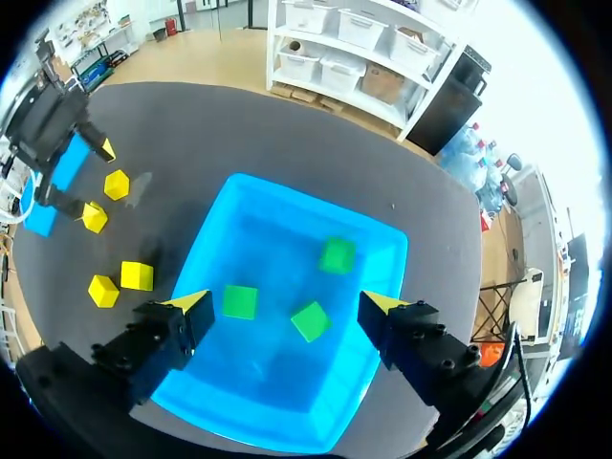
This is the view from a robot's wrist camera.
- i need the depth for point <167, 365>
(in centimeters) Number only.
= 4.7
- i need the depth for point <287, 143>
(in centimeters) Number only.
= 27.1
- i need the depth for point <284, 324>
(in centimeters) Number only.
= 18.8
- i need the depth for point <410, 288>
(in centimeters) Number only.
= 21.6
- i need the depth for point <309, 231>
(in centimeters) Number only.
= 20.7
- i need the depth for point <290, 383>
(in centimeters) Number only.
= 16.5
